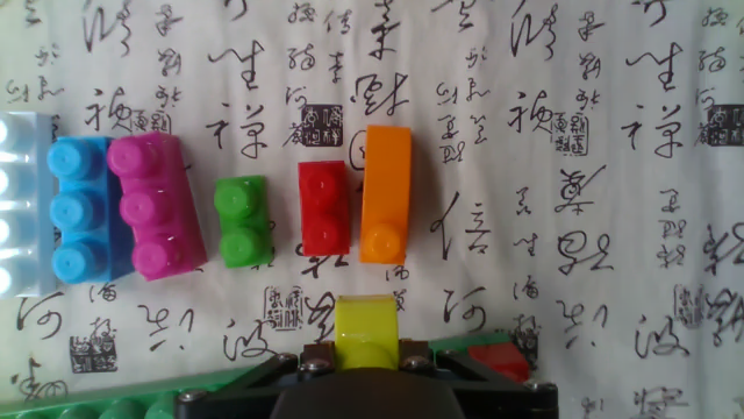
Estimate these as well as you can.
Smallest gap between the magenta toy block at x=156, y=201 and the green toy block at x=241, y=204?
0.7 inches
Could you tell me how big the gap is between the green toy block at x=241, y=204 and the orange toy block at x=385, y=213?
2.5 inches
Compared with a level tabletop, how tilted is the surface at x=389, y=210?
13°
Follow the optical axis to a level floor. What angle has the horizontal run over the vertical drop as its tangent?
3°
